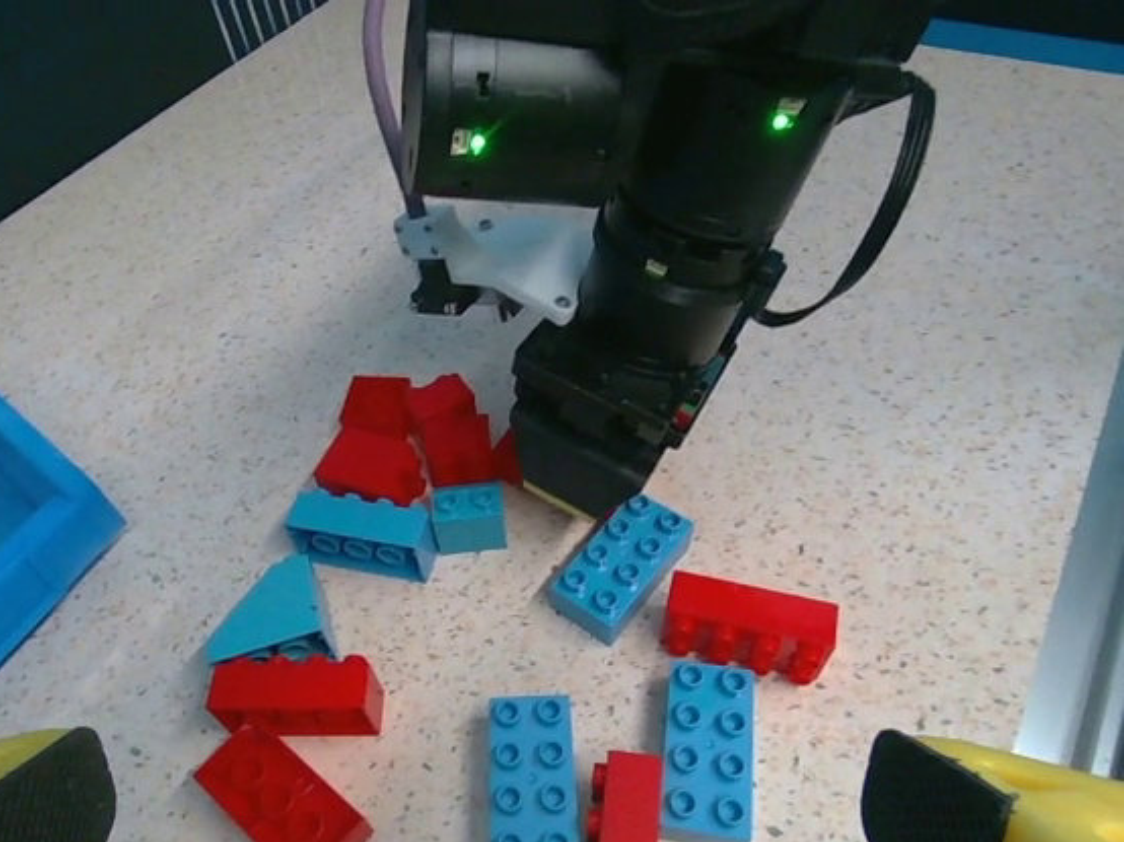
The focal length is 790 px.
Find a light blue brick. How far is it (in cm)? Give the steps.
Location: (707, 810)
Opposite edges: (663, 755), (753, 758)
Size in the image = sqrt((753 - 663)^2 + (758 - 755)^2) = 90 px
Physical size: about 3.2 cm
Distance = focal length * physical size / size in the image = 790 * 3.2 / 90 = 28.1 cm
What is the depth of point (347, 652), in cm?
34.8
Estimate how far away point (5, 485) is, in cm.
40.7
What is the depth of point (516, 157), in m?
0.211
